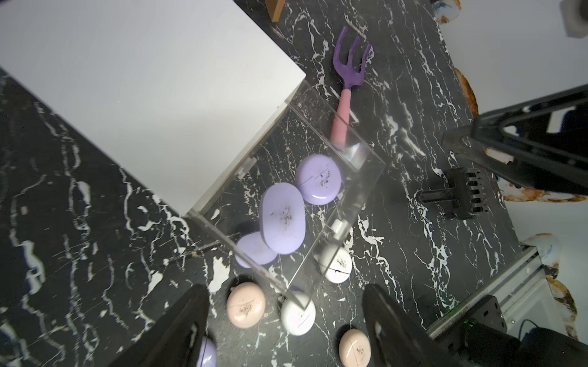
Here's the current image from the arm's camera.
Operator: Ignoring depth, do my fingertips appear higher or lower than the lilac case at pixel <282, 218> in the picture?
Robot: Lower.
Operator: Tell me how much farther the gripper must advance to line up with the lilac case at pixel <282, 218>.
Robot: 90 mm.
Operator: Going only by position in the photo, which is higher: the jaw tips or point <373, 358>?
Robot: The jaw tips.
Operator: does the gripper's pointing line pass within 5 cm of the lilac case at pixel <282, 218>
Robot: Yep.
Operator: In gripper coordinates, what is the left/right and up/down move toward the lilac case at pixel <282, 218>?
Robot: 5 mm left; 26 mm down.
